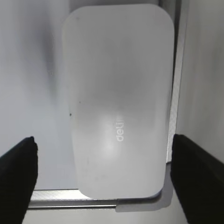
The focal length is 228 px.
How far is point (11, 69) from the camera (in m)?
0.160
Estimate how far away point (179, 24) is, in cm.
14.7
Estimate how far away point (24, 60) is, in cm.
15.8
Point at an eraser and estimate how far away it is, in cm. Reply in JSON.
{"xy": [119, 98], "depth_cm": 13.4}
